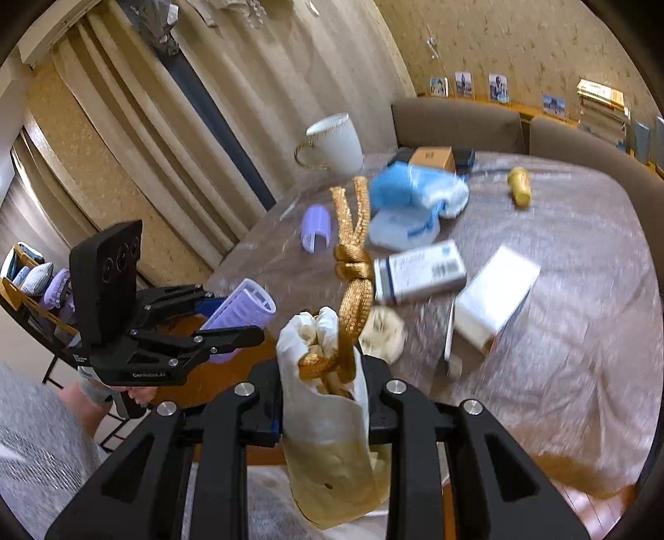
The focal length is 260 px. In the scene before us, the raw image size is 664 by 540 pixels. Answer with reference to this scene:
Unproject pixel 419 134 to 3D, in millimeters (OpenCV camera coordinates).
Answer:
(583, -848, 1236)

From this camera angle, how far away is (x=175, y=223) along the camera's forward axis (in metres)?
1.296

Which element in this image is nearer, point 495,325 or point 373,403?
point 373,403

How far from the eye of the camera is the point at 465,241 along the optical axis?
0.809 ft

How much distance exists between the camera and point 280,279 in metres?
0.320

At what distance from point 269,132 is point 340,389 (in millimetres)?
1458

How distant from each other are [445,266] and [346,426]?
20.7 centimetres

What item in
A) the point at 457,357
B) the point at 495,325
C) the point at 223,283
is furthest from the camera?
the point at 223,283

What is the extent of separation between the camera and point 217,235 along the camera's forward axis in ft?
4.819

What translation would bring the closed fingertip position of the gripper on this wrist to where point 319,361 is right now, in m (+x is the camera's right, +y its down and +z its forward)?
(-0.001, -0.011, -0.052)

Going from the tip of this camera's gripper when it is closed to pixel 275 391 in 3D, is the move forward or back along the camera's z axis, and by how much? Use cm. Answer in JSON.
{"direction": "back", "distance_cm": 5.0}

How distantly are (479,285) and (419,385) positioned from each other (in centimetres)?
9.0

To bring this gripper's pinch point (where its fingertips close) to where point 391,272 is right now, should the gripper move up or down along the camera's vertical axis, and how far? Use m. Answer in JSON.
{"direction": "up", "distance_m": 0.043}

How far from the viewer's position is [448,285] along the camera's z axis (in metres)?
0.220

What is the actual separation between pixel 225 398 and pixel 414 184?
0.291 meters

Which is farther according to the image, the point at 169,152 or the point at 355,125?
the point at 355,125

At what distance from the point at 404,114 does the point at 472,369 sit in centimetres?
158.7

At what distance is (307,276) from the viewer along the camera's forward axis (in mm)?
307

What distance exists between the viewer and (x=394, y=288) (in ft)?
0.773

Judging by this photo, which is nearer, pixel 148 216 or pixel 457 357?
pixel 457 357

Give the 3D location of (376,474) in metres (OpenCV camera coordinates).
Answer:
(0.019, 0.068, 0.067)

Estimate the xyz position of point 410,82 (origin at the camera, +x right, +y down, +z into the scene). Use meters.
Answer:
(0.643, -1.404, 1.320)

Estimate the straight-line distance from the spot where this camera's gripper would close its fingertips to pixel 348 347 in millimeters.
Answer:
54

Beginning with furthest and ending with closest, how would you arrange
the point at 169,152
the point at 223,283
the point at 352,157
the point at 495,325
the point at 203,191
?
the point at 203,191 > the point at 169,152 > the point at 352,157 > the point at 223,283 > the point at 495,325

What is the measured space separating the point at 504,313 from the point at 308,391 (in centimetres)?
15.7

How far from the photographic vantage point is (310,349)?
8.4 centimetres

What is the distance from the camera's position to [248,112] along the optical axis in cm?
110.4
